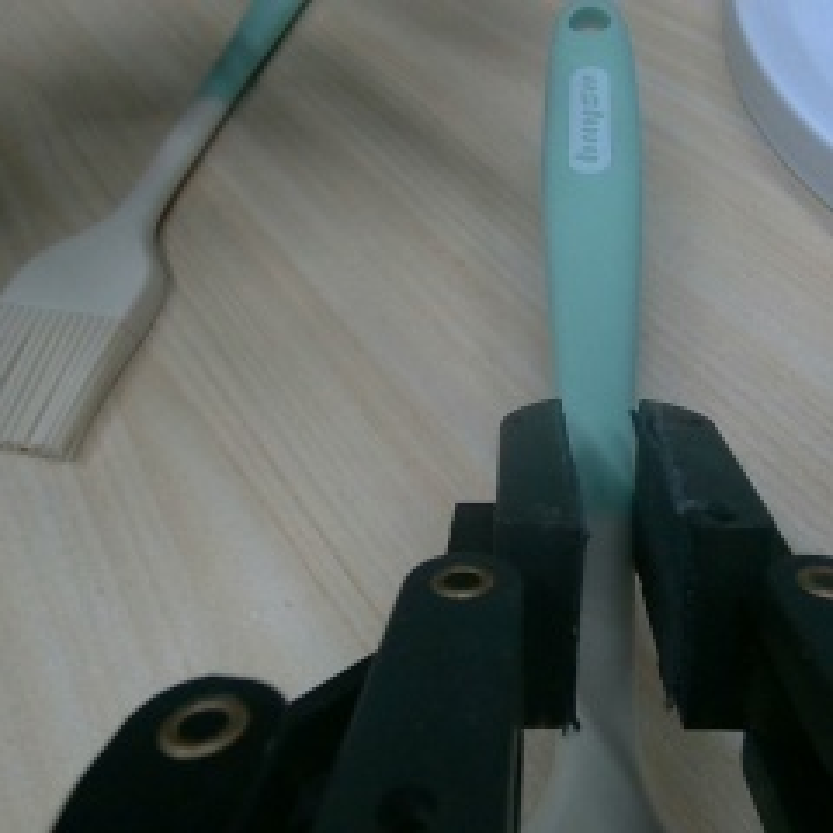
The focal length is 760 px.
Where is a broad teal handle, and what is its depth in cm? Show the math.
Position in the image: (591, 123)
Edge pixels: (546, 255), (640, 255)
Apparent size = 640 − 546 = 94 px
Physical size ≈ 1.5 cm
Depth = focal length × physical size ÷ apparent size = 760 × 1.5 ÷ 94 = 12.1 cm
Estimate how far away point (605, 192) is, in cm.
12.0
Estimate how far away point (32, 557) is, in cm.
13.4
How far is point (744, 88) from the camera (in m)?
0.17
